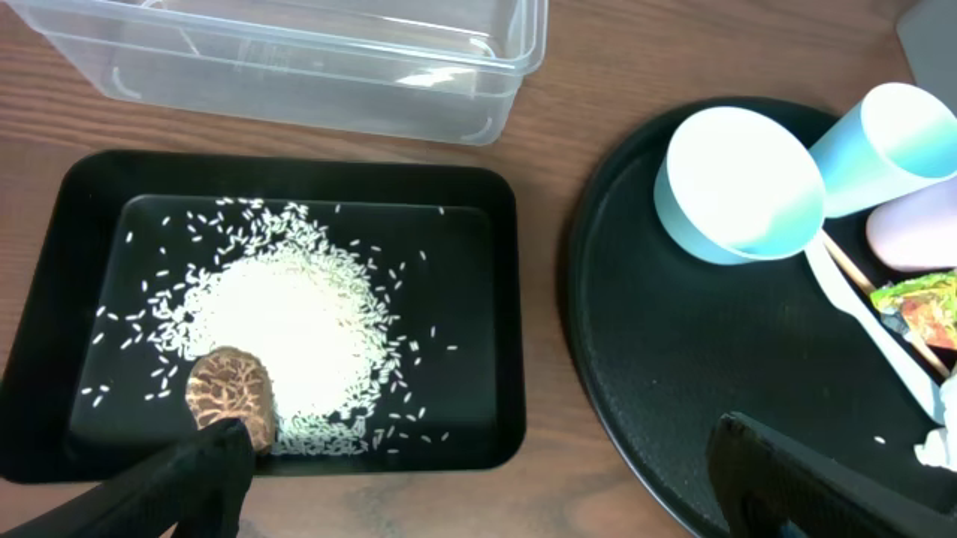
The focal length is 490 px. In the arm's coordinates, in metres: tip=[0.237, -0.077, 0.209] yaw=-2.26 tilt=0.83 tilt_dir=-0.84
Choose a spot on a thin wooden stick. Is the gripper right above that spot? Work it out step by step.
Thin wooden stick: pixel (842, 259)
Where the gripper would land: (423, 448)
Error right in the picture ≈ 0.315 m
Error up in the picture ≈ 0.139 m
Picture right, in the arm's axes = (cos(yaw), sin(yaw)) = (cos(-2.26), sin(-2.26)) = (-0.636, -0.772)
Picture up, in the arm's axes = (-sin(yaw), cos(yaw)) = (0.772, -0.636)
Move = error right · picture right + error up · picture up = 0.315 · (-0.636, -0.772) + 0.139 · (0.772, -0.636) = (-0.093, -0.332) m
Goal = tip + move = (0.237, -0.077) + (-0.093, -0.332) = (0.144, -0.409) m
Distance to move = √((-0.093)² + (-0.332)²) = 0.345 m
Lined up (within 0.02 m)? 0.345 ≥ 0.02, so no
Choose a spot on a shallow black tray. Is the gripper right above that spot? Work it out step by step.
Shallow black tray: pixel (71, 441)
Where the gripper would land: (423, 448)
Error right in the picture ≈ -0.197 m
Error up in the picture ≈ 0.001 m
Picture right, in the arm's axes = (cos(yaw), sin(yaw)) = (cos(-2.26), sin(-2.26)) = (-0.636, -0.772)
Picture up, in the arm's axes = (-sin(yaw), cos(yaw)) = (0.772, -0.636)
Move = error right · picture right + error up · picture up = -0.197 · (-0.636, -0.772) + 0.001 · (0.772, -0.636) = (0.126, 0.151) m
Goal = tip + move = (0.237, -0.077) + (0.126, 0.151) = (0.363, 0.074) m
Distance to move = √(0.126² + 0.151²) = 0.197 m
Lined up (within 0.02 m)? 0.197 ≥ 0.02, so no
